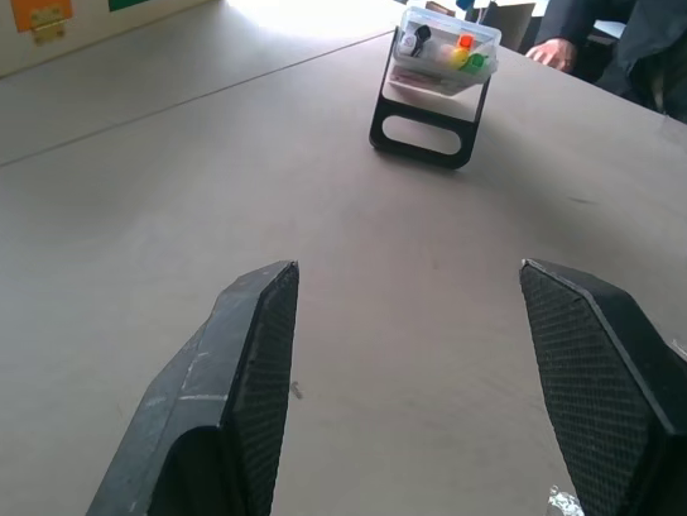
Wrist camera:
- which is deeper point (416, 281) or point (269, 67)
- Point (269, 67).
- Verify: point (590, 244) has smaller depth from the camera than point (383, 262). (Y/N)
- N.
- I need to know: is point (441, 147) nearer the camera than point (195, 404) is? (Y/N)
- N.
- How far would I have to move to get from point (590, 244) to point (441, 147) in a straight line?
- Approx. 13.1 centimeters.
